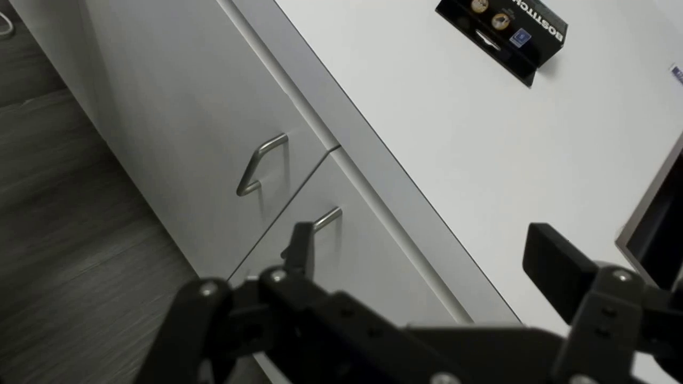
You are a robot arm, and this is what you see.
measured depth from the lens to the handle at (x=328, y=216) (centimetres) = 34.3
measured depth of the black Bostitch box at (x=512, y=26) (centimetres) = 35.9
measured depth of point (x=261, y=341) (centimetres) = 11.6
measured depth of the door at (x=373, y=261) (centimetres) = 34.9
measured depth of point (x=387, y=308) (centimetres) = 37.1
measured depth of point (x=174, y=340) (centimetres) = 8.9
